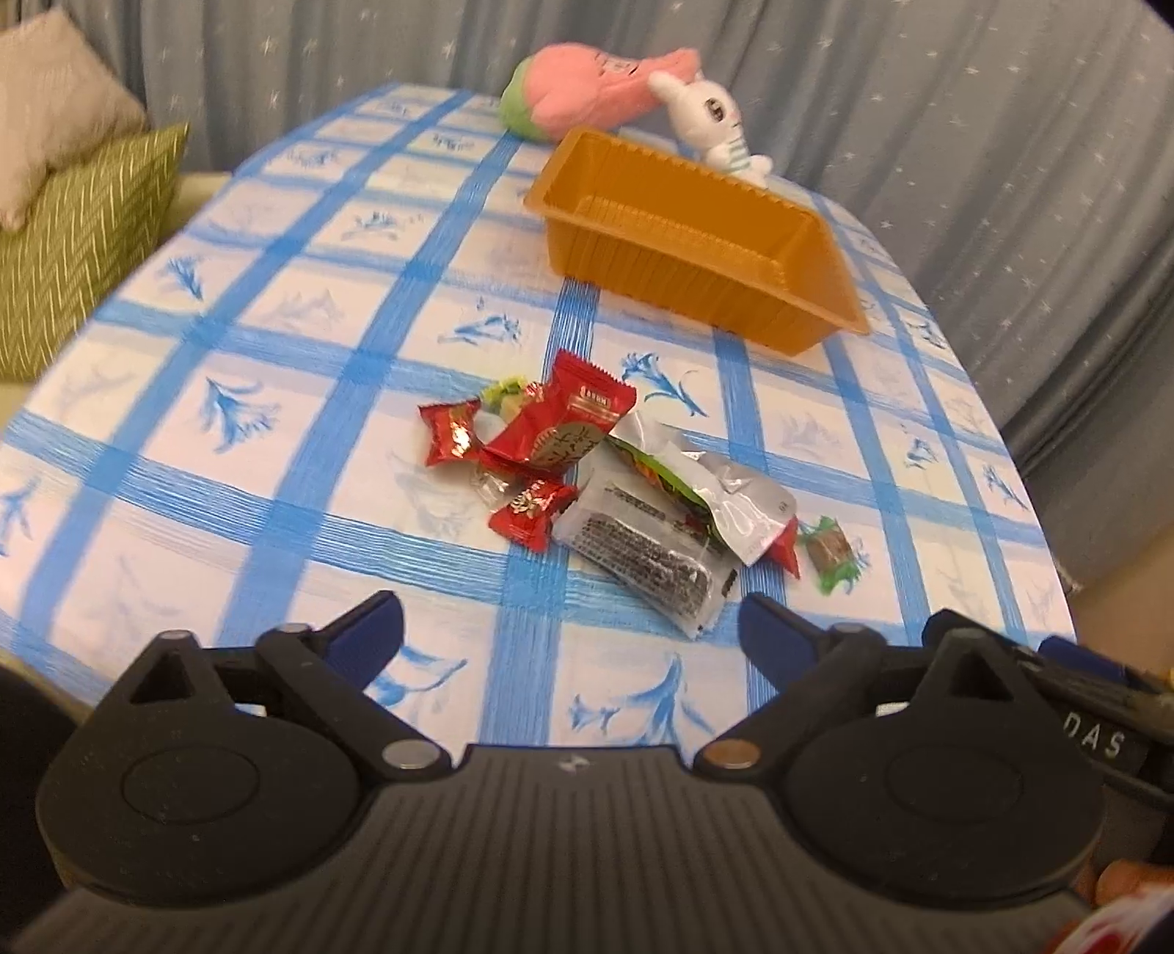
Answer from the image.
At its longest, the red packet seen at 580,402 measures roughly 5.5 cm.
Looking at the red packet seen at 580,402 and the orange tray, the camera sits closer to the red packet.
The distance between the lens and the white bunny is 51.1 cm.
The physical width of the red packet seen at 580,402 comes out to 3.4 cm.
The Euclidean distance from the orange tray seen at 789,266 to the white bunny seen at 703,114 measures 20.8 cm.
